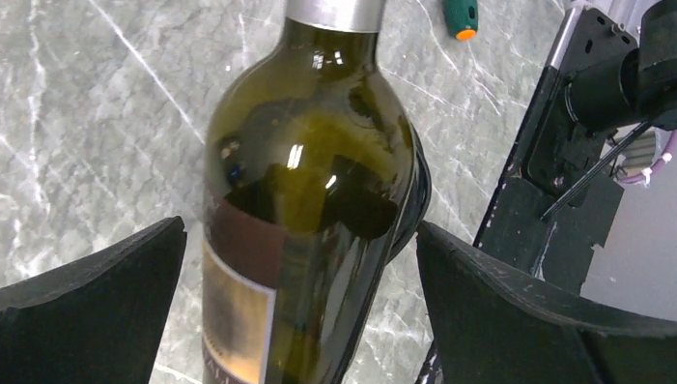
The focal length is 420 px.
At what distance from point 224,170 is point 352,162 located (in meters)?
0.037

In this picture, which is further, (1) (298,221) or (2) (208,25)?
(2) (208,25)

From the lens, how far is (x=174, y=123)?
0.298m

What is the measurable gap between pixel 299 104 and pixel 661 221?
0.470 meters

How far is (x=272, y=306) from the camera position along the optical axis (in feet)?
0.432

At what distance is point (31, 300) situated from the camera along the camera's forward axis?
73mm

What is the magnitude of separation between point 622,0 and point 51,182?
568mm

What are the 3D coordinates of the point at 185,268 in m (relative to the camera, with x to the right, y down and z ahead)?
(-0.109, 0.054, 0.292)

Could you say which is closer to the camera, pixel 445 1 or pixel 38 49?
pixel 38 49

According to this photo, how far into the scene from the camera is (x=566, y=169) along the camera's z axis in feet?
1.301

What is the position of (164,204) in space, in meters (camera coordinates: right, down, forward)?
(-0.124, 0.009, 0.292)

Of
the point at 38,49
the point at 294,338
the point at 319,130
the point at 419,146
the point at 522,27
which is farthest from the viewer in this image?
the point at 522,27

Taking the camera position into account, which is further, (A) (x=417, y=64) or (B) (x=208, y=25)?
(A) (x=417, y=64)

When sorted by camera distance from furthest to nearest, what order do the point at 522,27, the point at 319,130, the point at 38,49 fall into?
the point at 522,27 > the point at 38,49 > the point at 319,130

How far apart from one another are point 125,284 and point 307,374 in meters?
0.079

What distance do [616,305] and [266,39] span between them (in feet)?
1.317

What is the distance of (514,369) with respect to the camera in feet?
0.261

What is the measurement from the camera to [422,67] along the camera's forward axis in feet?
1.209

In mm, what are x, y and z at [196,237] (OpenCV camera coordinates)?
(-103, 33, 296)

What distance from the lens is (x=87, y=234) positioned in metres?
0.274

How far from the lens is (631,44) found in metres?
0.441

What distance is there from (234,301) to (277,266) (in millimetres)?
25

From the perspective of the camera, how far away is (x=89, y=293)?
85 mm
